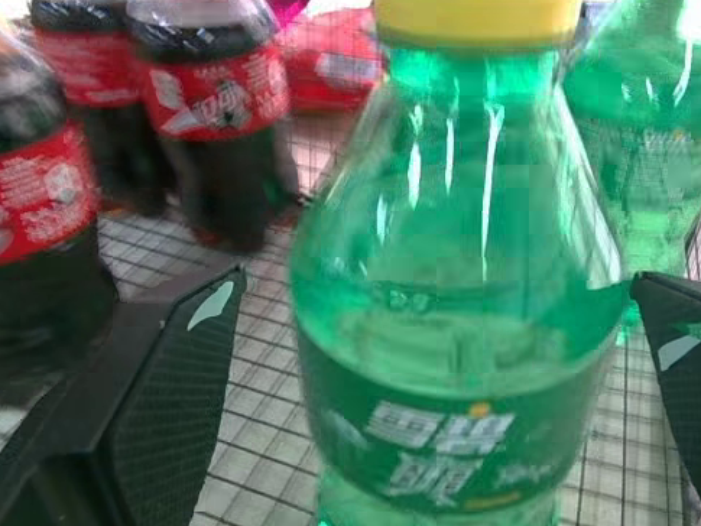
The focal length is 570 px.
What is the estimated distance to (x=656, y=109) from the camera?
180 mm

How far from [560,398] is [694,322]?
2.5 centimetres

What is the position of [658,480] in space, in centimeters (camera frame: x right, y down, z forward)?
(11.1, 7.9, 19.9)

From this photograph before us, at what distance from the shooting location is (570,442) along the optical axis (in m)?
0.104

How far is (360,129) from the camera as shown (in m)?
0.097

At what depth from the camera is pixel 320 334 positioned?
9.6cm

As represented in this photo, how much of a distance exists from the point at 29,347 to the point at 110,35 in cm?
14.5

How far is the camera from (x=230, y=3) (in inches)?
9.51

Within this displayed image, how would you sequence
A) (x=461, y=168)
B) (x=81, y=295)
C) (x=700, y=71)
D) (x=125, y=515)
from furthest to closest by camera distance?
(x=81, y=295) > (x=700, y=71) > (x=461, y=168) > (x=125, y=515)

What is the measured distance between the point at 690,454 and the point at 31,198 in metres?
0.189

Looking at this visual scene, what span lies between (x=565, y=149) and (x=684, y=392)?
4.1 cm

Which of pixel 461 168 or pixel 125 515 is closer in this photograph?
pixel 125 515

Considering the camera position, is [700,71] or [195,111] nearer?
[700,71]

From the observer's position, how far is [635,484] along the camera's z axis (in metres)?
0.198

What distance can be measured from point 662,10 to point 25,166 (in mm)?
208

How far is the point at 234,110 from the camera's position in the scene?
25.3 cm

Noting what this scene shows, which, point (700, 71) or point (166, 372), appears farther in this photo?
point (700, 71)

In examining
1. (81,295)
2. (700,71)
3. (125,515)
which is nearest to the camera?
(125,515)

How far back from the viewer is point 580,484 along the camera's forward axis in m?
0.199

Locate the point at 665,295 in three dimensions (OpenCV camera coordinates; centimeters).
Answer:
(5.0, 0.5, 8.7)

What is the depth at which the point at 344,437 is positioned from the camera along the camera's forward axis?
0.337ft

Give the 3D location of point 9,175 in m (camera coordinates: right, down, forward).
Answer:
(-0.103, -0.027, 0.178)

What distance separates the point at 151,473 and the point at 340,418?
0.040m
